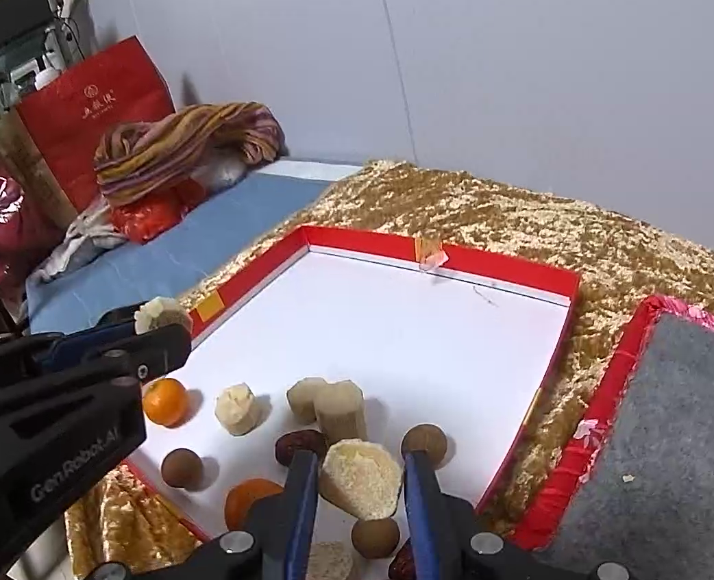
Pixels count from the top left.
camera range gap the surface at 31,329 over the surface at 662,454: 11.6 in.
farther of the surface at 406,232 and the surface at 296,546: The surface at 406,232.
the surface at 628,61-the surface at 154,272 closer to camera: The surface at 628,61.
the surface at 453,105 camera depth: 17.4 in.
